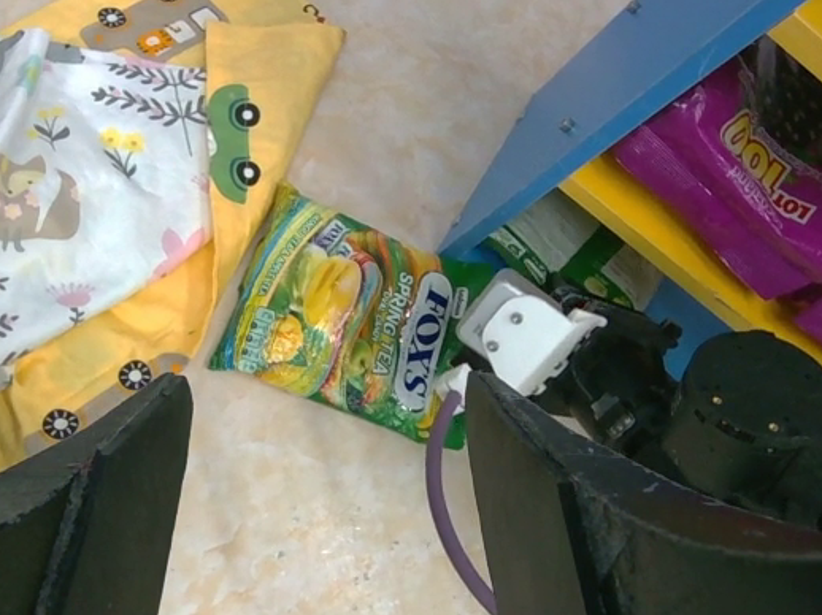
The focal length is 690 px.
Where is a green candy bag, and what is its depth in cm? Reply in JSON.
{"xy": [341, 325], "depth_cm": 43.1}
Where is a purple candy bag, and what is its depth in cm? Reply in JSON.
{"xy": [645, 157], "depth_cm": 35.6}
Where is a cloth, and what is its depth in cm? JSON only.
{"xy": [32, 138], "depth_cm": 40.7}
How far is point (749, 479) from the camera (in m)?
0.28
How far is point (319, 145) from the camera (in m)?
0.51
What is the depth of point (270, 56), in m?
0.49
